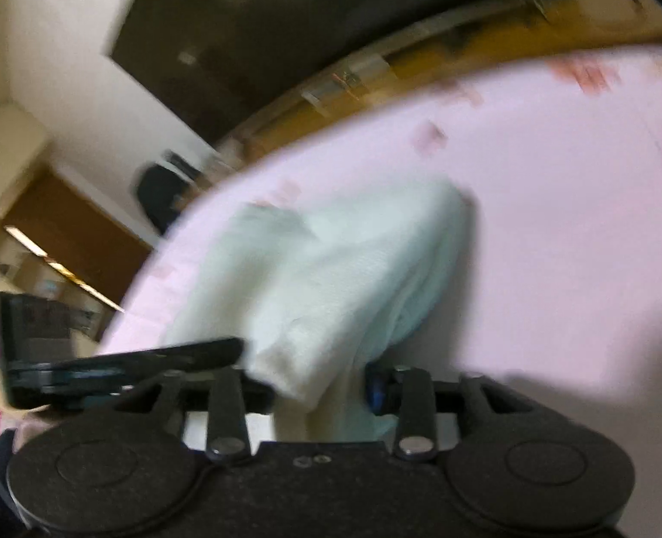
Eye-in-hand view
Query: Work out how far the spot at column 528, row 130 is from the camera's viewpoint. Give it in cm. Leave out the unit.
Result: 19.7
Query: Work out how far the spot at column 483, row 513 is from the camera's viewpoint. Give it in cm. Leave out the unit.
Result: 3.7
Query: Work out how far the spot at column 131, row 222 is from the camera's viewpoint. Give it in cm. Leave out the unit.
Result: 275.0
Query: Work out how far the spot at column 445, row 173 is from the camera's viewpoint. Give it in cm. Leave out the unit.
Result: 22.9
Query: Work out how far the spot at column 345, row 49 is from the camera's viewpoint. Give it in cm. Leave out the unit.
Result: 67.7
